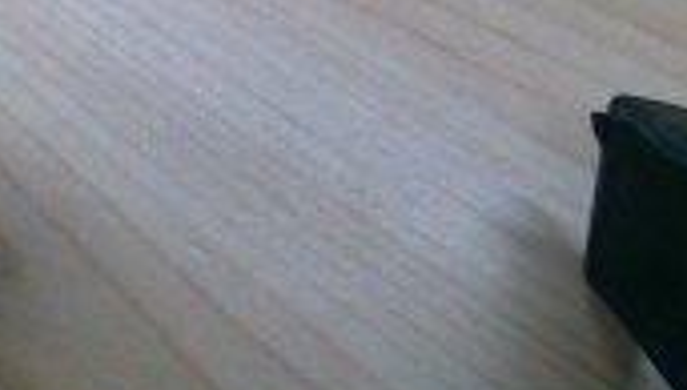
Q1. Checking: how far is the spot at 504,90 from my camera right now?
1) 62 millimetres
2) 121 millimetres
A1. 2

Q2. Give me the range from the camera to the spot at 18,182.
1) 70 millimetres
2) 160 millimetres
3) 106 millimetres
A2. 3

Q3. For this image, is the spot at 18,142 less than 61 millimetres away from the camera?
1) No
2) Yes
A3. 1

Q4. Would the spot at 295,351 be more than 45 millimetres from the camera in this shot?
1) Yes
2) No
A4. 1

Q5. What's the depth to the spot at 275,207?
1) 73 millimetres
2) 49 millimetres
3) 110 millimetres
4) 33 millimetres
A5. 3

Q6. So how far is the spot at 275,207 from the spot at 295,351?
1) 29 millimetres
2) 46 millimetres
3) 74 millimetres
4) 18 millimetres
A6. 4

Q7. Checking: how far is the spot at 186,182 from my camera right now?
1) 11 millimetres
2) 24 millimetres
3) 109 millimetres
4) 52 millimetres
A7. 3

